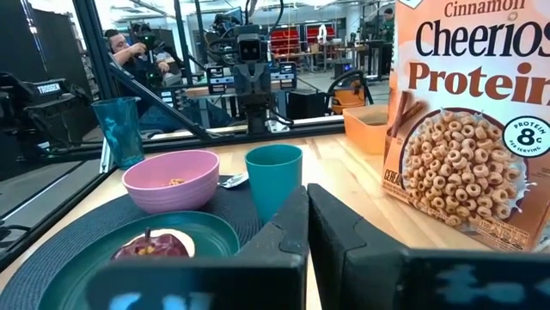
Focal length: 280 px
Q1. How far away from the viewer does point (339, 121) sit (inches)? A rough figure will do. Reply in plain English.
A1. Seen from the camera, point (339, 121) lies at a depth of 32 inches.

Q2. Point (194, 220) — depth (inches)? A rough figure will do. Reply in plain English.
A2. The camera sees point (194, 220) at a depth of 16 inches.

Q3. please estimate depth for point (534, 180)
Measure in inches. A rough figure will do. Reply in plain English.
A3. The camera depth at point (534, 180) is 11 inches.

Q4. Work out whether point (207, 232) or point (76, 64) is the more distant one. Reply in plain English.
A4. When point (207, 232) and point (76, 64) are compared by camera distance, the farther is point (76, 64).

Q5. Given point (381, 204) and point (211, 71), return the one closer to the camera. Reply in plain English.
A5. Of point (381, 204) and point (211, 71), the lower depth value goes to point (381, 204).

